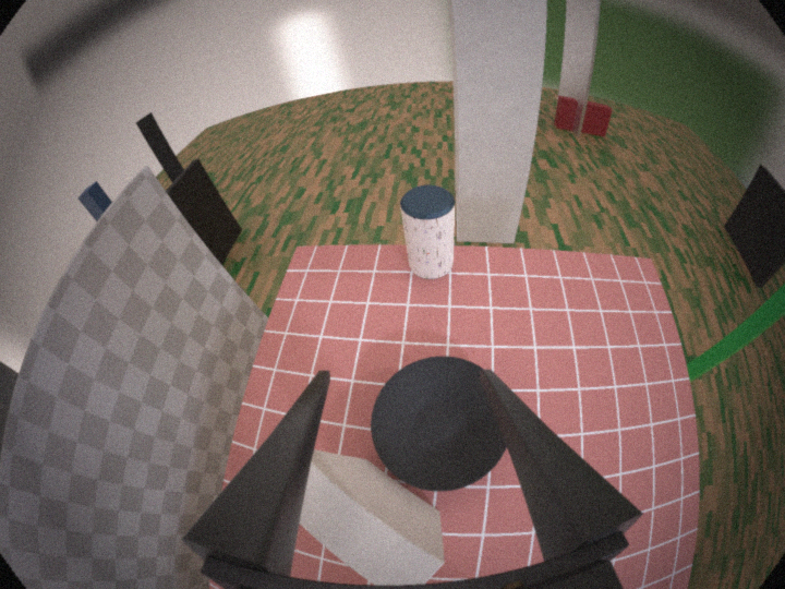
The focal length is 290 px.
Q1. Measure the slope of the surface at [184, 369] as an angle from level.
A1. 90°.

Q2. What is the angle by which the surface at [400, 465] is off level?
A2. 48°.

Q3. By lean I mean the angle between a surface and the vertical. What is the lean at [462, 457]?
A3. 49°.

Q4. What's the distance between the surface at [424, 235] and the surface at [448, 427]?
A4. 224 millimeters.

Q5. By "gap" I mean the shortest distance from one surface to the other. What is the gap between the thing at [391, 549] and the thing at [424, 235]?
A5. 253 millimeters.

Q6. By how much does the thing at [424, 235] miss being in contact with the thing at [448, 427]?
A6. 132 millimeters.

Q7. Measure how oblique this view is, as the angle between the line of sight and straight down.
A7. 35°.

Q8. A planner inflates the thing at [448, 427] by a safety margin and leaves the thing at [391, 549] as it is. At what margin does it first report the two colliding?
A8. 9 millimeters.

